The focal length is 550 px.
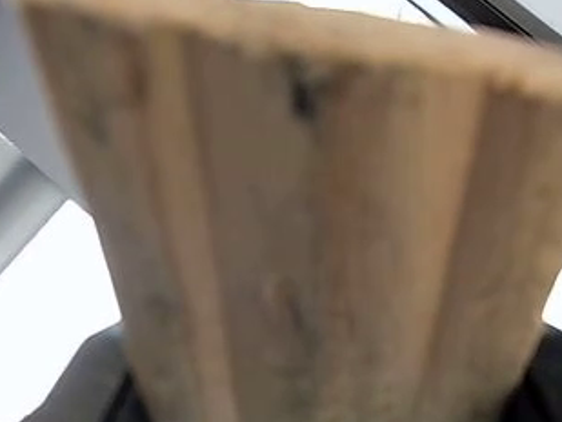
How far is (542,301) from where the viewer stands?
62 millimetres

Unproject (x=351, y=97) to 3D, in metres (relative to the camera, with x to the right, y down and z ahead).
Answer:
(0.007, -0.010, 0.053)

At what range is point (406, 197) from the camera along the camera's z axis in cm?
5.6

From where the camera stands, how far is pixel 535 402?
0.06 metres

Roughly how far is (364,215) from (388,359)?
0.02 meters

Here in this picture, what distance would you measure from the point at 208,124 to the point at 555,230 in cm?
3.9

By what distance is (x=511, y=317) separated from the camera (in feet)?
0.20

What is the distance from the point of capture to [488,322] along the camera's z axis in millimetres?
61

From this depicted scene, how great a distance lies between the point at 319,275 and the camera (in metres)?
0.06

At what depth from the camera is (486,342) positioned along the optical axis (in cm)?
6.2

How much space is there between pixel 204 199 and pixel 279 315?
1.5 cm

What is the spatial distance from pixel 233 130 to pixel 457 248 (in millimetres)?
26

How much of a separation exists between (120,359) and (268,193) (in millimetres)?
30

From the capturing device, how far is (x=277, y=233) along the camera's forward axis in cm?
5.8

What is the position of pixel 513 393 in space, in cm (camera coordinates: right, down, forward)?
(2.9, 2.2, 6.5)

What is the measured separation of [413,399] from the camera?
63mm

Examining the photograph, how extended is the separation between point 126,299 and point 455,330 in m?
0.04

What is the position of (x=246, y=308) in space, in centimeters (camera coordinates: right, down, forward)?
(-0.4, 1.1, 6.1)
